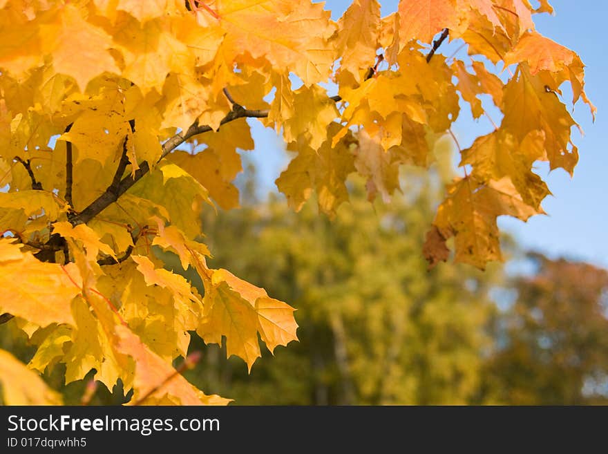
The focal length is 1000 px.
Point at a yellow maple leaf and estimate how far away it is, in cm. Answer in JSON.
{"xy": [146, 365], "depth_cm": 90.0}
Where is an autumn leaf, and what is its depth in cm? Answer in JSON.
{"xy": [242, 316], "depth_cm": 111.4}
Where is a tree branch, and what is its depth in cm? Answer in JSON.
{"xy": [146, 166], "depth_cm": 115.7}
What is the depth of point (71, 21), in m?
0.900
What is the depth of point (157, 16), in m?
0.941
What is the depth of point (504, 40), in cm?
123.3
